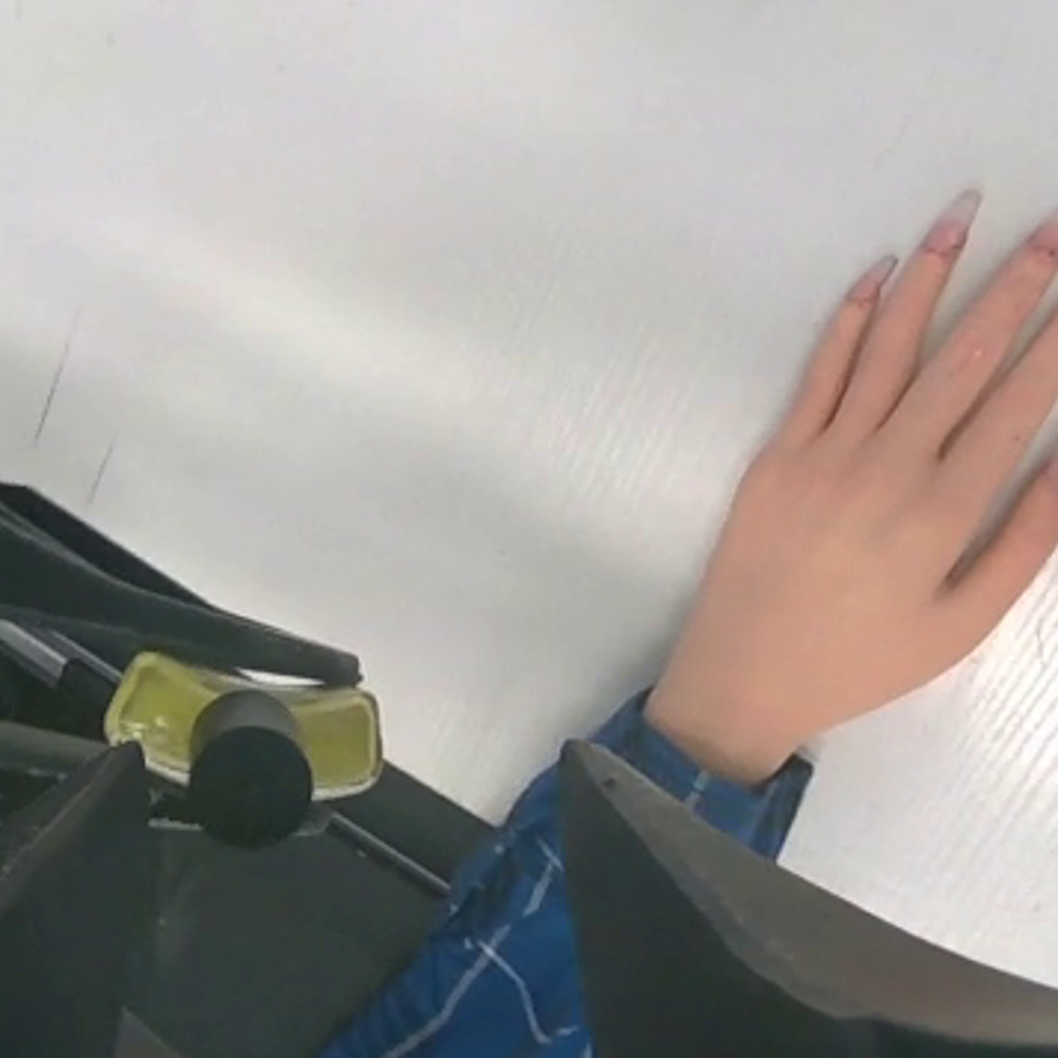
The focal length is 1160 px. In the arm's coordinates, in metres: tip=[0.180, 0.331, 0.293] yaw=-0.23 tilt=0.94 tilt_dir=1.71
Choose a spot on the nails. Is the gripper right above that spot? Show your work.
Nails: at (955, 214)
Going straight down, the gripper lands at: (695, 663)
Offset right in the picture ≈ 0.074 m
Offset up in the picture ≈ 0.141 m
Picture right, in the arm's axes = (cos(yaw), sin(yaw)) = (cos(-0.23), sin(-0.23)) = (0.974, -0.228)
Picture up, in the arm's axes = (-sin(yaw), cos(yaw)) = (0.228, 0.974)
Move = offset right · picture right + offset up · picture up = 0.074 · (0.974, -0.228) + 0.141 · (0.228, 0.974) = (0.104, 0.120) m
Target = tip + move = (0.180, 0.331) + (0.104, 0.120) = (0.284, 0.451) m
Length of the move = √(0.104² + 0.120²) = 0.159 m
Lined up (within 0.02 m)? 0.159 ≥ 0.02, so no
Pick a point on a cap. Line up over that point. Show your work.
Cap: at (253, 769)
Going straight down, the gripper lands at: (695, 663)
Offset right in the picture ≈ -0.018 m
Offset up in the picture ≈ -0.002 m
Picture right, in the arm's axes = (cos(yaw), sin(yaw)) = (cos(-0.23), sin(-0.23)) = (0.974, -0.228)
Picture up, in the arm's axes = (-sin(yaw), cos(yaw)) = (0.228, 0.974)
Move = offset right · picture right + offset up · picture up = -0.018 · (0.974, -0.228) + (-0.002) · (0.228, 0.974) = (-0.018, 0.002) m
Target = tip + move = (0.180, 0.331) + (-0.018, 0.002) = (0.162, 0.333) m
Length of the move = √((-0.018)² + 0.002²) = 0.018 m
Lined up before the move (within 0.02 m)? 0.018 < 0.02, so yes
